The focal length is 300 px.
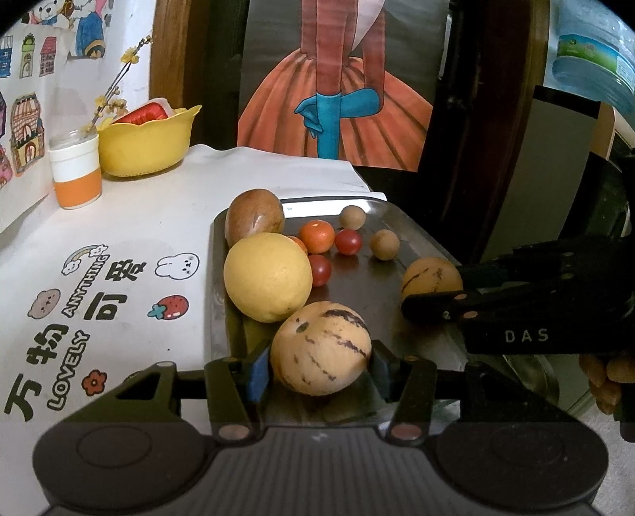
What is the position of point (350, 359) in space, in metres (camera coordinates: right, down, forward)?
(0.013, 0.037, 0.126)

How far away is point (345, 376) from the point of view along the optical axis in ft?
0.413

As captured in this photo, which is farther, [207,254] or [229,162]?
[229,162]

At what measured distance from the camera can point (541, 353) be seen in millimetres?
95

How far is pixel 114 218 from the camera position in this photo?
0.957ft

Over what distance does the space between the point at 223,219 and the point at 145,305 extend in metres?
0.129

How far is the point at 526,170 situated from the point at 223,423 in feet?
2.721

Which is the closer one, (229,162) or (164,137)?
(164,137)

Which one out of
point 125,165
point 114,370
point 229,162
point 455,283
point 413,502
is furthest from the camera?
point 229,162

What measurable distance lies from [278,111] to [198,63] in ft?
0.901

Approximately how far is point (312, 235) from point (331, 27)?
73.5cm

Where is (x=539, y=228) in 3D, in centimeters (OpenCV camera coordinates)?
(54.1, -11.6, 57.5)

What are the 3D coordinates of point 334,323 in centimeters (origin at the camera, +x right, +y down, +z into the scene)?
(0.6, 2.1, 13.1)

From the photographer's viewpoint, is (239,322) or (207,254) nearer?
(239,322)

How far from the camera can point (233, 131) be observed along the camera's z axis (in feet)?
2.428

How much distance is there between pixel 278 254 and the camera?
6.83 inches

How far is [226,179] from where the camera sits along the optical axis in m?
0.418

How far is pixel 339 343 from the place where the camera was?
127mm

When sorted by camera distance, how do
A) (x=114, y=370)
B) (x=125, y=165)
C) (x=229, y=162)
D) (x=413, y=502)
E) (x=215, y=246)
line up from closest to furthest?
(x=413, y=502) → (x=114, y=370) → (x=215, y=246) → (x=125, y=165) → (x=229, y=162)

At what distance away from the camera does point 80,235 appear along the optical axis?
252 mm

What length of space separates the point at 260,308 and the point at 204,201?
234 millimetres

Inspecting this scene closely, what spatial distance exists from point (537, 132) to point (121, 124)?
867mm

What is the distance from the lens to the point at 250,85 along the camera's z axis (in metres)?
0.665
